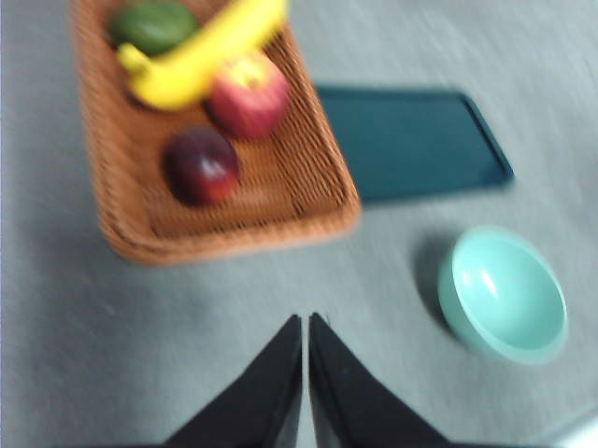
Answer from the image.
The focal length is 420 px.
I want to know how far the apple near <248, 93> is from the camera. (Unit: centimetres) About 35.5 centimetres.
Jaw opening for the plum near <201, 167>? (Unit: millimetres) Around 56 millimetres across.
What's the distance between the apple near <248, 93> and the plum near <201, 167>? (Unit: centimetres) I get 8.3 centimetres.
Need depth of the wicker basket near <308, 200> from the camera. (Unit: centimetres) I'd say 38.4 centimetres.
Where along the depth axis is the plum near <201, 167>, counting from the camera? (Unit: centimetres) Approximately 31.6 centimetres.
